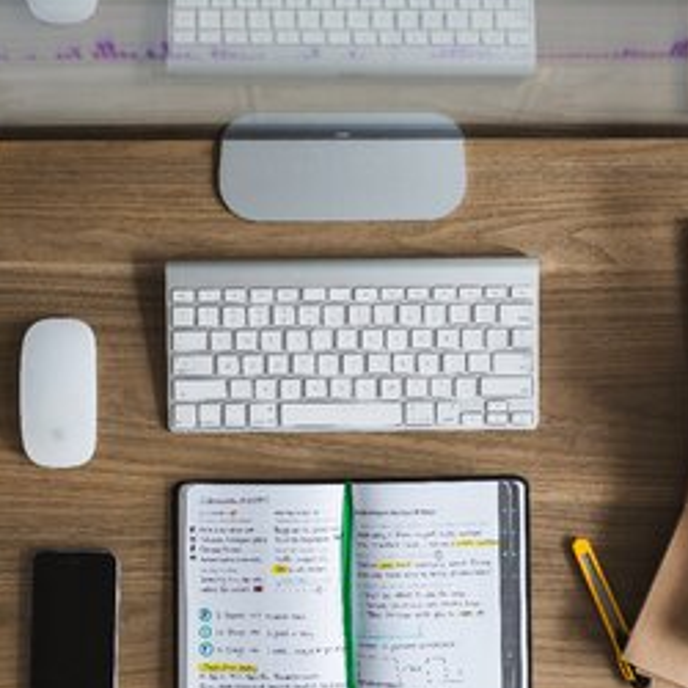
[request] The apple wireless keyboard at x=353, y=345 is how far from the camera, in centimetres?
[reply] 160.1
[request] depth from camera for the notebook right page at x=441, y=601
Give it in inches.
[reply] 62.9
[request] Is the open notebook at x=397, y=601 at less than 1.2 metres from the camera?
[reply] nope
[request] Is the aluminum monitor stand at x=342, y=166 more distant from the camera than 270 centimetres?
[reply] nope
